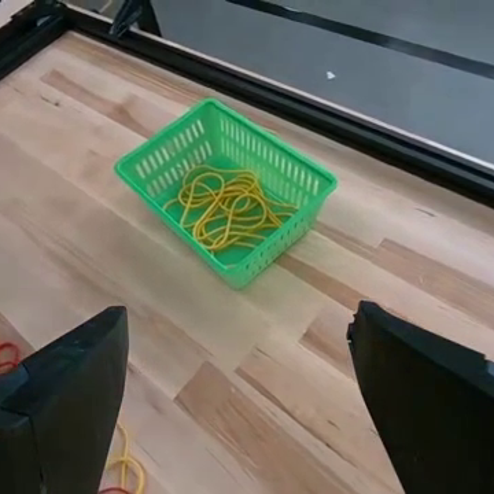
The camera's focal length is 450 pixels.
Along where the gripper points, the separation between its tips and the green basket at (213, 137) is 33.6 cm.
